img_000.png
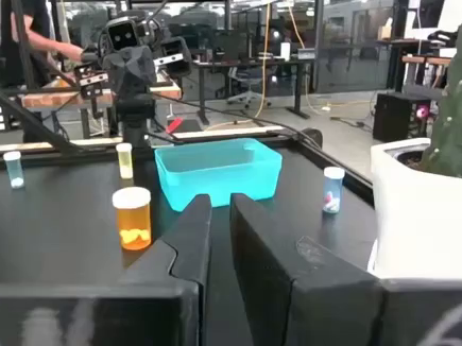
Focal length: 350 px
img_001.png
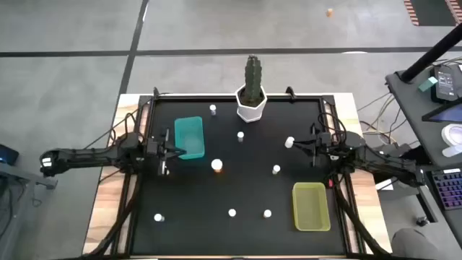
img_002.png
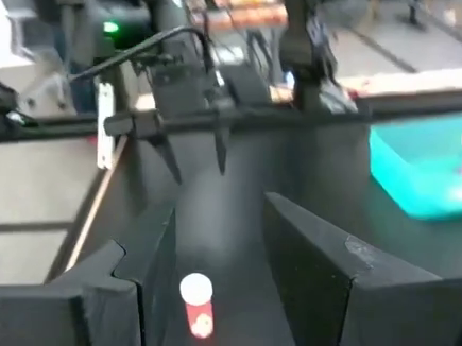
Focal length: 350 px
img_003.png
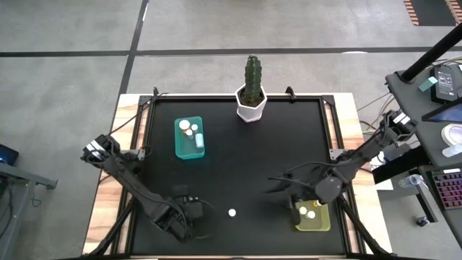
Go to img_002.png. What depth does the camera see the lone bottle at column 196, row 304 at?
0.290 meters
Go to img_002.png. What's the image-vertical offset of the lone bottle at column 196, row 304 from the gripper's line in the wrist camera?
0.165 meters down
